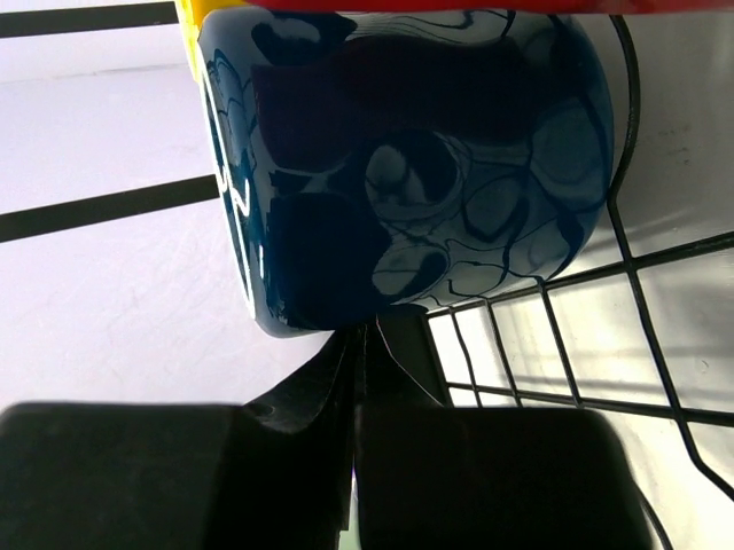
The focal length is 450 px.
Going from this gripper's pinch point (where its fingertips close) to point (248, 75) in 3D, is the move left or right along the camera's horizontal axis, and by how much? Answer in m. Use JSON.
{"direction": "left", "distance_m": 0.017}

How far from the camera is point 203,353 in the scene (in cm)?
63.7

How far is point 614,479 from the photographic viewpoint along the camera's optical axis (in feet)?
0.10

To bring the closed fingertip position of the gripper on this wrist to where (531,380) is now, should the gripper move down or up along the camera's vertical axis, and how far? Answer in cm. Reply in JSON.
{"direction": "down", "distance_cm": 3.0}

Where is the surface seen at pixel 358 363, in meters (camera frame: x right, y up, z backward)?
(-0.004, -0.021, -0.102)

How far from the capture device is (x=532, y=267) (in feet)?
0.36

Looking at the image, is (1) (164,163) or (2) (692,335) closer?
(2) (692,335)

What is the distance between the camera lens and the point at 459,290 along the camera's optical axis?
0.11 metres

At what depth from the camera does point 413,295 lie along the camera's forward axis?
10.3cm

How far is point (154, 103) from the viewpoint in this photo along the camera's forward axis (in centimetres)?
63.8

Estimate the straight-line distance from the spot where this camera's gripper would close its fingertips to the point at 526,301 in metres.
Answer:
0.08

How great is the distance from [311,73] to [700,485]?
0.15m

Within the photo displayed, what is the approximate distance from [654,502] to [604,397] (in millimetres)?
36

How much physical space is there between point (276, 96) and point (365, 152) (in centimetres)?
1.9

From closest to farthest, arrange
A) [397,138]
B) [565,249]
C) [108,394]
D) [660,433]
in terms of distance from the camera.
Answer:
1. [397,138]
2. [565,249]
3. [660,433]
4. [108,394]

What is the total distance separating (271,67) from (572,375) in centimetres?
15.3

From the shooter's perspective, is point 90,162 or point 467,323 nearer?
point 467,323

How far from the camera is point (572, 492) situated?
0.03 m

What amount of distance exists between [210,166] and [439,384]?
0.54 m

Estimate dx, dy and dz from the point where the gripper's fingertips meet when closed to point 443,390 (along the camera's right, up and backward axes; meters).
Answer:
(0.041, -0.044, -0.089)

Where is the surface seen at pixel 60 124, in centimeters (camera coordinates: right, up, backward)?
(-42.7, 20.1, -60.2)

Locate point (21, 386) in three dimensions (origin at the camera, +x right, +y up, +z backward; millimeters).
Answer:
(-456, -147, -572)

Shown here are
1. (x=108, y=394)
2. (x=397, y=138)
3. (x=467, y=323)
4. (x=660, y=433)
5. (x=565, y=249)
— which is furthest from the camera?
(x=108, y=394)

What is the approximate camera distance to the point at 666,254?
12.1 cm

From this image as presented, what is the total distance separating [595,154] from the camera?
0.10 meters

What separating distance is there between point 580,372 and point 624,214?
0.07 meters

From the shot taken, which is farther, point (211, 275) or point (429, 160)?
point (211, 275)
